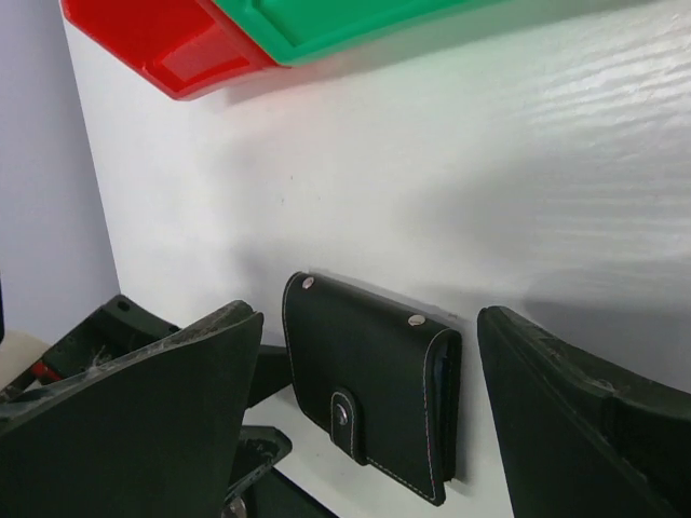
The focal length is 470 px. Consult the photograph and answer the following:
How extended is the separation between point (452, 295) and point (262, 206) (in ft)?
0.48

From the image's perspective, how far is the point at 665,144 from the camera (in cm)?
11.2

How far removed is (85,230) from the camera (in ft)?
2.15

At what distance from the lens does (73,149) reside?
0.64 meters

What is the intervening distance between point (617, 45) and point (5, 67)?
0.71m

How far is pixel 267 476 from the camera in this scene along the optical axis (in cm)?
36.5

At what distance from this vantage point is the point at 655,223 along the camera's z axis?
0.12 meters

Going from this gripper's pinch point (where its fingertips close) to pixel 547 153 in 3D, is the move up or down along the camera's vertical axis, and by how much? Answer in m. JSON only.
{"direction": "up", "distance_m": 0.050}

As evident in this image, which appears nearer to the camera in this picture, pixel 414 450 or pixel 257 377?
pixel 414 450

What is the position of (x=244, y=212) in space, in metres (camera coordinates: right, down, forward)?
(-0.064, -0.030, 0.304)

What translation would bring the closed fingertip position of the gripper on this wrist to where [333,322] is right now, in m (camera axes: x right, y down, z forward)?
(-0.013, 0.012, 0.068)

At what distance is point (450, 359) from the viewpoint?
0.579ft

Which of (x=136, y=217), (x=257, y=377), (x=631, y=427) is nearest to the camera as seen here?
(x=631, y=427)

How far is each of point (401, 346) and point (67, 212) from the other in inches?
24.14

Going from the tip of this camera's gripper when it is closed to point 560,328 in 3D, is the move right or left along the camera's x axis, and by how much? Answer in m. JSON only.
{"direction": "right", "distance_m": 0.062}

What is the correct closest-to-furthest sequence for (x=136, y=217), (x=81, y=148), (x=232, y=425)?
1. (x=232, y=425)
2. (x=136, y=217)
3. (x=81, y=148)

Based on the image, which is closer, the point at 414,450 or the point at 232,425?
the point at 232,425

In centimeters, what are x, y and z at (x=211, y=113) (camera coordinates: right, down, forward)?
(-8.9, -9.7, 31.4)

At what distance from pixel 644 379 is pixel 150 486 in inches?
3.51

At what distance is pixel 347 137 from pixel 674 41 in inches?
5.11

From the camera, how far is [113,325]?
0.27 m

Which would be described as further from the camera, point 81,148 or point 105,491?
point 81,148

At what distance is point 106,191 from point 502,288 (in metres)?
0.56

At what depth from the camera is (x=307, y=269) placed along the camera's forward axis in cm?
25.8

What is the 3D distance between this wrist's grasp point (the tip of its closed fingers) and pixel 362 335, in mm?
53

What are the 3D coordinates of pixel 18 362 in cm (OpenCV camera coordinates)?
(-15.9, 5.0, 23.5)

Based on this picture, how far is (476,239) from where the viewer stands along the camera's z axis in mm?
165
